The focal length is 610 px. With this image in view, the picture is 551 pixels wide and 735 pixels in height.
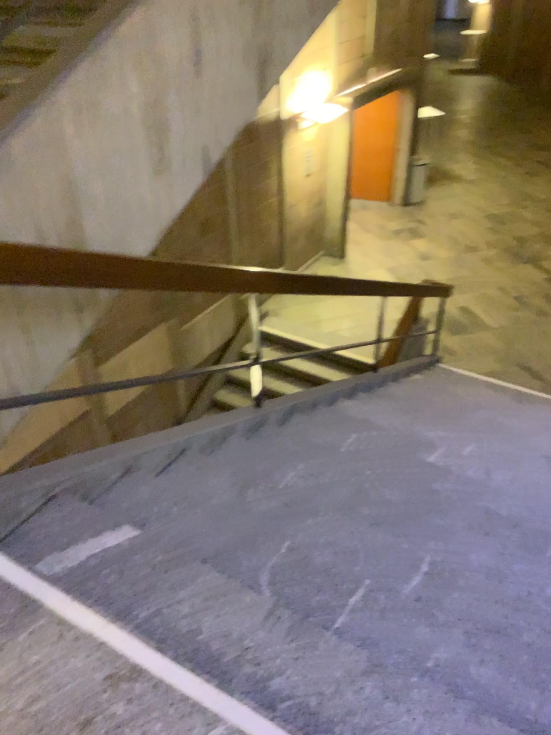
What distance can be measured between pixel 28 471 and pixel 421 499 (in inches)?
66.9

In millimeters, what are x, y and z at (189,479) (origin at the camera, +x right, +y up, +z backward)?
(-349, -493, -2525)

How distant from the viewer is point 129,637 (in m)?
1.49

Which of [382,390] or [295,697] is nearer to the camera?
[295,697]

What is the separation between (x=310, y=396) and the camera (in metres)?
4.00

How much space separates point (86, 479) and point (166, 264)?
2.77 feet

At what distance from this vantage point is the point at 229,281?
109 inches

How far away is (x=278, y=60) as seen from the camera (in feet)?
9.59

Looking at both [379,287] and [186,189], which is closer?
[186,189]

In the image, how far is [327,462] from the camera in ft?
9.98

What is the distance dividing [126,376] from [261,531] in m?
0.82

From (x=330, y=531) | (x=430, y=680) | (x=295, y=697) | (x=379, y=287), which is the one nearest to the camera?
(x=295, y=697)

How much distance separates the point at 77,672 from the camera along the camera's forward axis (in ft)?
4.62

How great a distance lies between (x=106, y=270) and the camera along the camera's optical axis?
206 cm

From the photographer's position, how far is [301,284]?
3.19 meters

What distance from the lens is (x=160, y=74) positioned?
2.27 m

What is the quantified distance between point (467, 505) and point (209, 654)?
5.43ft

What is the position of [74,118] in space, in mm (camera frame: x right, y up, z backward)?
(-647, 783, -1989)

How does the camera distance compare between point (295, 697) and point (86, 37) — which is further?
point (86, 37)

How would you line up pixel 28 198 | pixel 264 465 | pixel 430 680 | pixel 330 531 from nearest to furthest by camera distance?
1. pixel 430 680
2. pixel 28 198
3. pixel 330 531
4. pixel 264 465

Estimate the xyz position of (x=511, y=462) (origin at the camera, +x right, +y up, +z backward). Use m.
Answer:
(1.40, -0.61, -3.63)

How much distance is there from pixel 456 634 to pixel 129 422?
1.46 metres

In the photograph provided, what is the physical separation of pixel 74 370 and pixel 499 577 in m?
1.73
